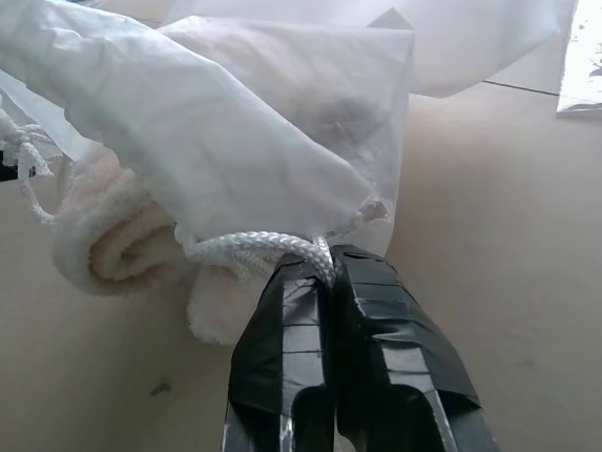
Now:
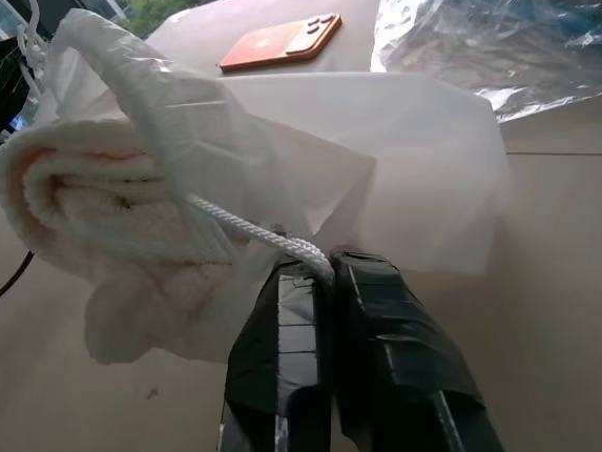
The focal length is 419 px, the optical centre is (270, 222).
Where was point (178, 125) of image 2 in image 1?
moved
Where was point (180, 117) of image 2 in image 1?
moved
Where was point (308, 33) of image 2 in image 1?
out of view
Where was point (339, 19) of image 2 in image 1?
out of view
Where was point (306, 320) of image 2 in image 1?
on the gripper
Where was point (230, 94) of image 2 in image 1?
moved
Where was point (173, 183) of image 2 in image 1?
moved
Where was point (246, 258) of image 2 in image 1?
moved
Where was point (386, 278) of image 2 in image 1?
on the gripper
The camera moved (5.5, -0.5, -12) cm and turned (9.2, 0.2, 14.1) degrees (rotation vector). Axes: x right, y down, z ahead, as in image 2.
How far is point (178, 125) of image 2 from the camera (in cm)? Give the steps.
Match in image 1: it moved, so can't triangulate
Depth by eye ≈ 10.0 cm
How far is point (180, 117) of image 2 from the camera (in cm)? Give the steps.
Match in image 1: it moved, so can't triangulate
Depth by eye ≈ 10.1 cm
